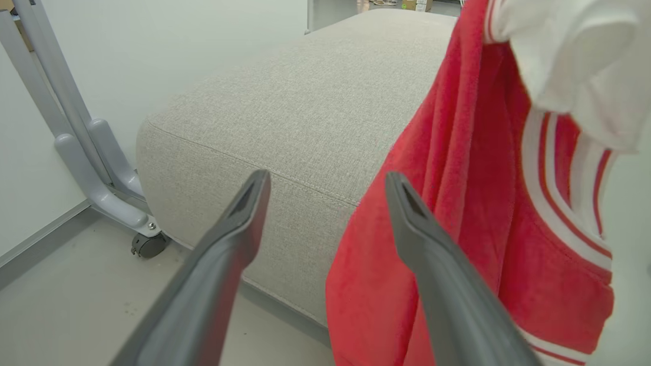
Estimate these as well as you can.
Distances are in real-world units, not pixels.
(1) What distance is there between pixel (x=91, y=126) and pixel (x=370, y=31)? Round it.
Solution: 66 cm
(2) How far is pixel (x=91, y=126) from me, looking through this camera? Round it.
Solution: 56 cm
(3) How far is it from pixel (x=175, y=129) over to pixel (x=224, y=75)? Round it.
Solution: 15 cm
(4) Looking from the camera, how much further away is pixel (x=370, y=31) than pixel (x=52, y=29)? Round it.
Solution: 23 cm
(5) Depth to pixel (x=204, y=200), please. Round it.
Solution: 39 cm
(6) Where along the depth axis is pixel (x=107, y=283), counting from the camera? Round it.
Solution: 56 cm
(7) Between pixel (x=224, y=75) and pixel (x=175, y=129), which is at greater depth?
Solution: Pixel (x=224, y=75)
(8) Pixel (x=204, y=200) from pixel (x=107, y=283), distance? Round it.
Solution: 36 cm
